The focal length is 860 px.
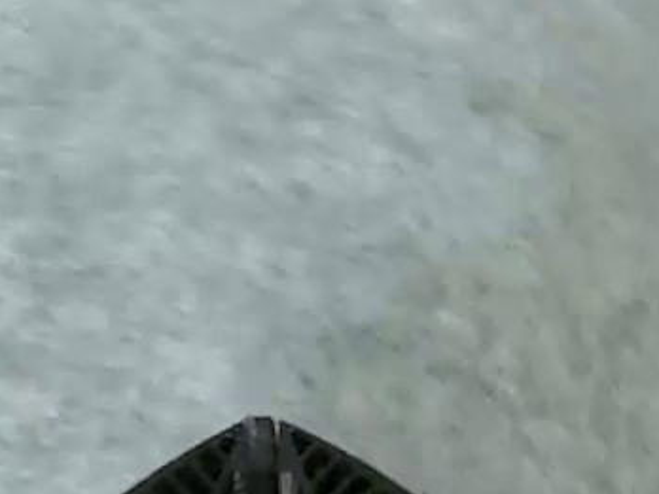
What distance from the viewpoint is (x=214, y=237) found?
0.460 feet

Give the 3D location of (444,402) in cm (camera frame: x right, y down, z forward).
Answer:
(2.0, 2.7, 15.0)

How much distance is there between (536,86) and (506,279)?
3.3 centimetres

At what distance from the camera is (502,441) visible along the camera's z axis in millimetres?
152

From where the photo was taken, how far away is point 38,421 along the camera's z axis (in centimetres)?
13.6

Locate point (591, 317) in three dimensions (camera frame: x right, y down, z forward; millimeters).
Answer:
(47, 13, 154)

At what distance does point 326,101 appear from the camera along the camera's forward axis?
0.143 m

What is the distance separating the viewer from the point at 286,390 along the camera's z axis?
144 mm

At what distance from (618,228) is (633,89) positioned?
0.024 m

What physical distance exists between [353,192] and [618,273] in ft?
0.165

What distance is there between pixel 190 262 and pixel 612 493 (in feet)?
0.287

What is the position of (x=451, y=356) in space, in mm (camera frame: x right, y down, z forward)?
(21, 19, 149)

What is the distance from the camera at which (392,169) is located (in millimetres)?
146

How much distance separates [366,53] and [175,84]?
0.032 m

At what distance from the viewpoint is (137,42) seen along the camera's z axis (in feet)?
0.447

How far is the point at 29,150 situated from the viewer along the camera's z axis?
13.4 centimetres

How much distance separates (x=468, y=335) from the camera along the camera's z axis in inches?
5.90
